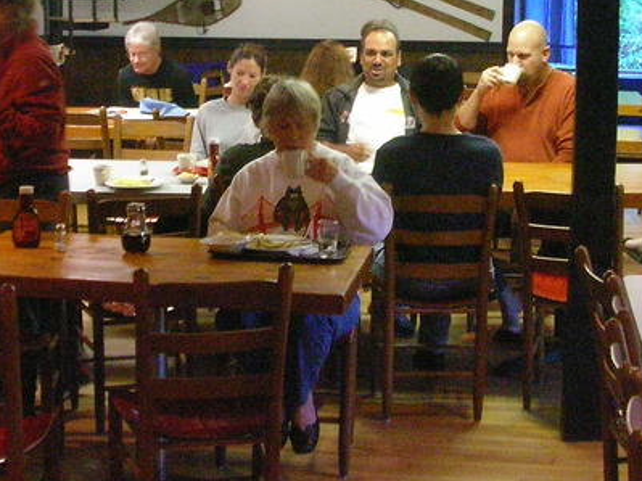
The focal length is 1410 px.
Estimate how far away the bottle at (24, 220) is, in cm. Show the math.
Endpoints: (26, 185), (26, 248)
Physical size ~ 20.3 cm
Size in the image = 248 - 185 = 63 px
Distance = focal length * physical size / size in the image = 1410 * 20.3 / 63 = 454.3 cm
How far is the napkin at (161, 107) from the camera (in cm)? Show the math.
Endpoints: (138, 104), (188, 113)
Physical size ~ 31.1 cm
Size in the image = sqrt((188 - 138)**2 + (113 - 104)**2) = 51 px
Distance = focal length * physical size / size in the image = 1410 * 31.1 / 51 = 859.8 cm
